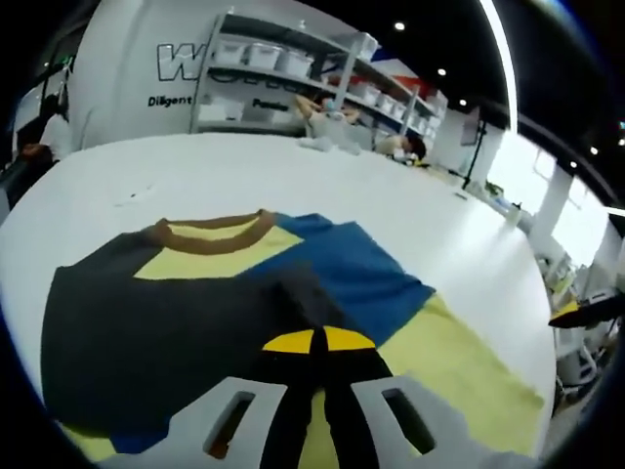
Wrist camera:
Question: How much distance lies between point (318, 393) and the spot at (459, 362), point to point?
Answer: 12.9 cm

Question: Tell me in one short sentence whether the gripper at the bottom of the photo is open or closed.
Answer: The gripper is closed.

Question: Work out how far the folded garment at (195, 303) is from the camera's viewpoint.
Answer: 12.1 cm

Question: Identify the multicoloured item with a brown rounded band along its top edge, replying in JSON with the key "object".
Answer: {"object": "shirt"}

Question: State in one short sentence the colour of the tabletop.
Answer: The tabletop is white.

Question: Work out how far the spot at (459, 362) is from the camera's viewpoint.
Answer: 12.3 cm

